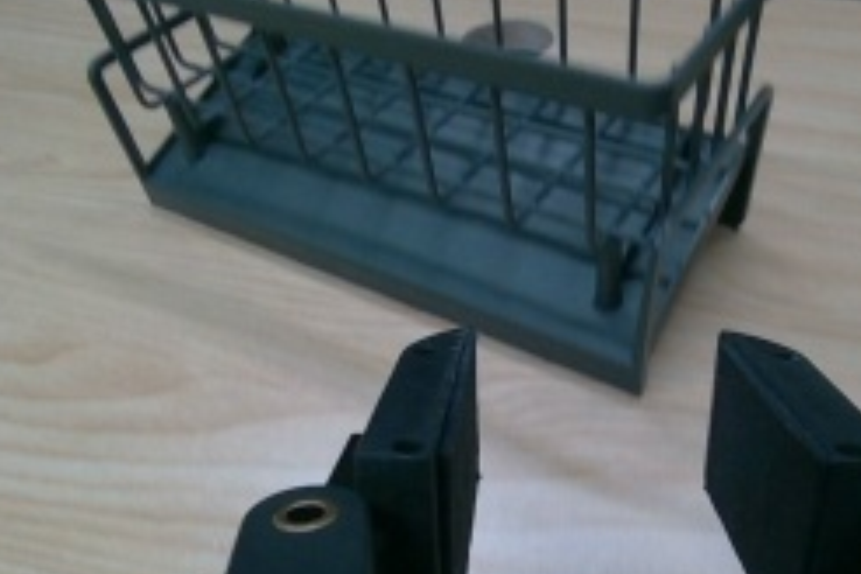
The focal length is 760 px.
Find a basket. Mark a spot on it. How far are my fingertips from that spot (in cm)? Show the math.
Where the fingertips would meet: at (594, 411), depth ≈ 11.2 cm
Basket: at (449, 131), depth ≈ 28.7 cm
Forward = object depth - fingertip depth = 28.7 - 11.2 = 17.5 cm
Right of the fingertips ≈ -4.1 cm
Down from the fingertips ≈ -9.5 cm
Distance = √(forward² + right² + down²) = √(17.5² + (-4.1)² + (-9.5)²) = 20.3 cm
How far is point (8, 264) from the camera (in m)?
0.30
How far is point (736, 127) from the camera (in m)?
0.24
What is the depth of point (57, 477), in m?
0.23
